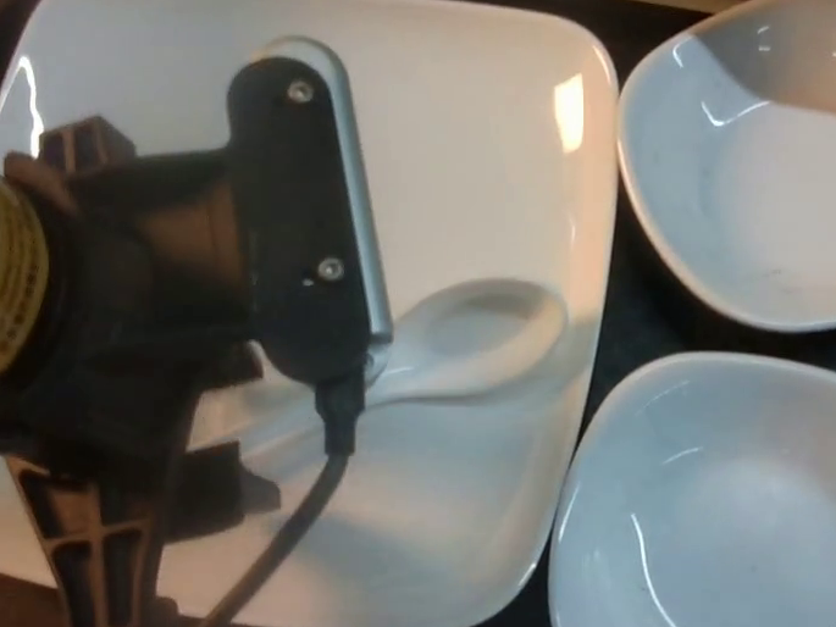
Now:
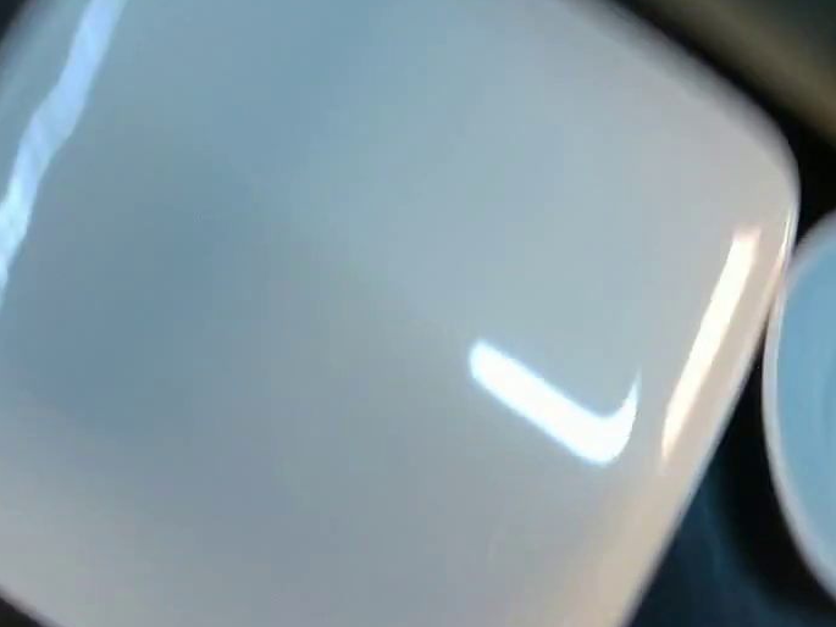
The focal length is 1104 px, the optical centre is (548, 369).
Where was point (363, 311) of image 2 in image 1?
hidden
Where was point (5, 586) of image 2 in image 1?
hidden
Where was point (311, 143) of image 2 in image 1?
hidden
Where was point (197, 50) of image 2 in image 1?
hidden
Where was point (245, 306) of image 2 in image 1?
hidden
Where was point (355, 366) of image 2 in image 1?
hidden
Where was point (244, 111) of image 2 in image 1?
hidden
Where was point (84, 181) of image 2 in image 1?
hidden
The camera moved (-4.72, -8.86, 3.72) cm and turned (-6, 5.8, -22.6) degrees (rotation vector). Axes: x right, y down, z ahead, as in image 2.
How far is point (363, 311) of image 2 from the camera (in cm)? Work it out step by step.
In image 1: hidden, so can't triangulate
Depth by eye: about 35.0 cm
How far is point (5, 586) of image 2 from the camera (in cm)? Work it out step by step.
In image 1: hidden, so can't triangulate
Depth by eye: about 32.4 cm
